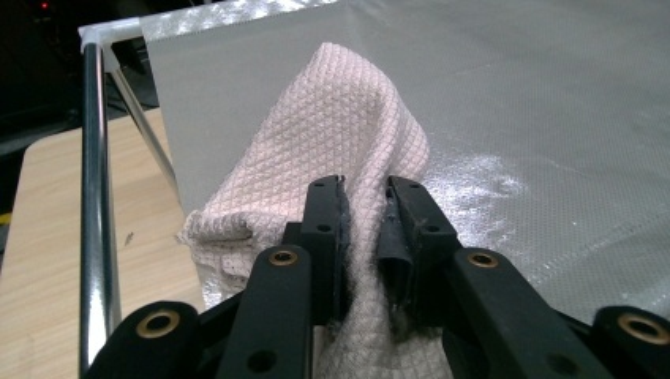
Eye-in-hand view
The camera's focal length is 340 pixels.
[request] Which sits in front relative to the camera, the spot at [54, 46] or the waffle-weave cloth at [340, 119]?
(A) the spot at [54, 46] (B) the waffle-weave cloth at [340, 119]
[reply] B
[request] How far from the camera would you say the spot at [580, 128] is?
(A) 206 mm (B) 95 mm
[reply] A
[request] Is the spot at [558, 171] farther from the camera than the silvery sheet at [538, 101]?
(A) No (B) Yes
[reply] A
[request] The spot at [128, 135] or the spot at [285, 163]: which one is nearer the camera?
(A) the spot at [128, 135] (B) the spot at [285, 163]
[reply] B
[request] Distance of the spot at [150, 98] from the lens?
(A) 1557 mm (B) 921 mm
[reply] A
[request] Looking at this photo, what's the depth of the spot at [640, 232]?
(A) 156 mm (B) 276 mm (C) 88 mm (D) 489 mm
[reply] A
